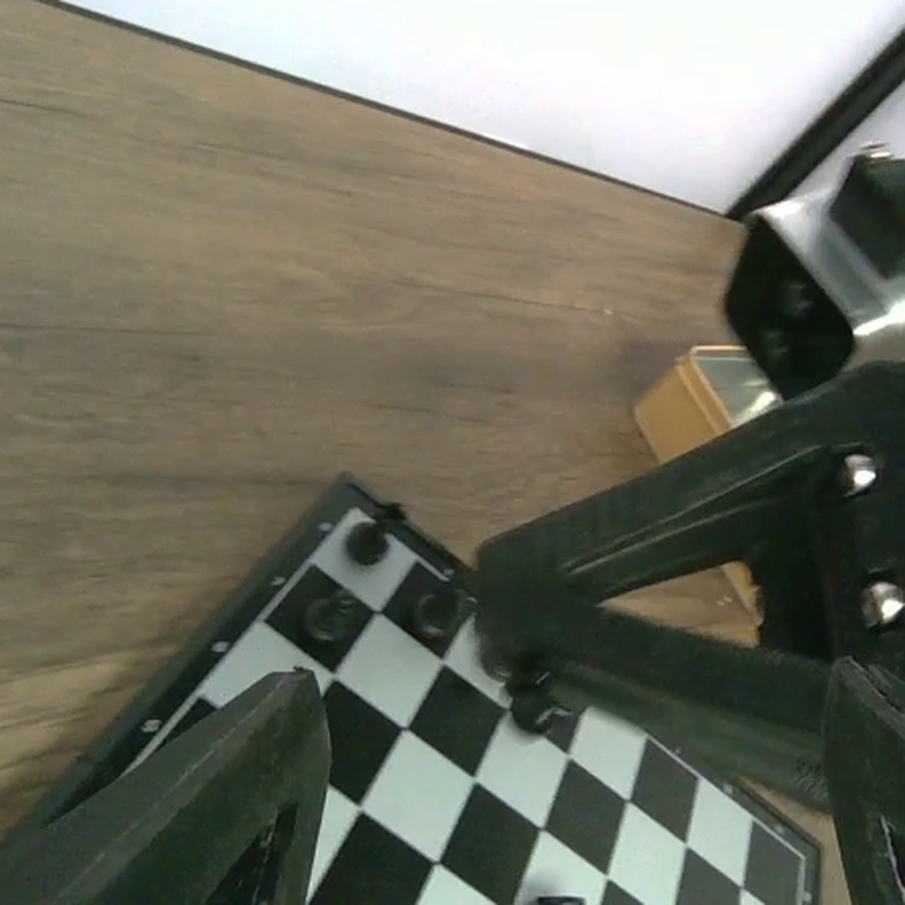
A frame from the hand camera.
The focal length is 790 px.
### Check: the board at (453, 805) lies to the left of the end effector?
yes

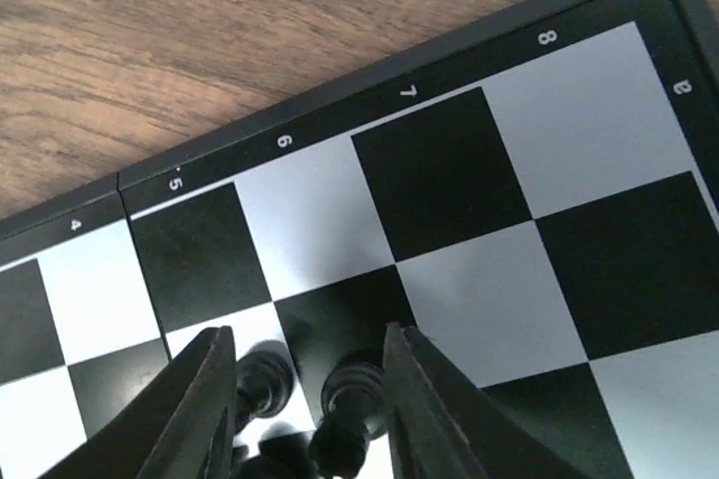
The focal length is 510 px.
### Check: the board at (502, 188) lies to the left of the end effector?
no

